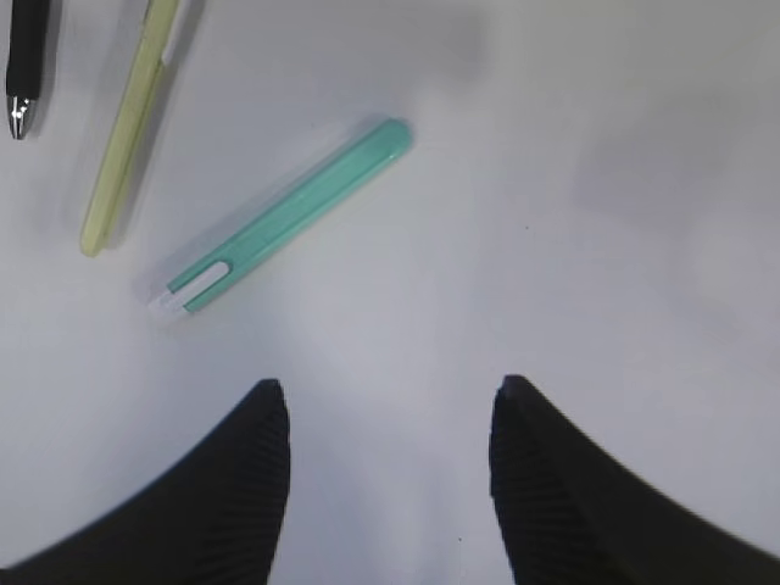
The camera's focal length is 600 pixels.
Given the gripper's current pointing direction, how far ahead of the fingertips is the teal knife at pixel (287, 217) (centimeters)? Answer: approximately 13.4 cm
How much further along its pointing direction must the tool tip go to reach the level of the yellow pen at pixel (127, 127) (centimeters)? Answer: approximately 13.4 cm
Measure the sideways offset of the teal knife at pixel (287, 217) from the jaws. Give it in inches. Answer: 1.5 in to the left
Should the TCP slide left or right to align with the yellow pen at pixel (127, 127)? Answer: left
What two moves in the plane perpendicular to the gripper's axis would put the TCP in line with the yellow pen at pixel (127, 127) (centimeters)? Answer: 9.6 cm to the left; 2.8 cm up
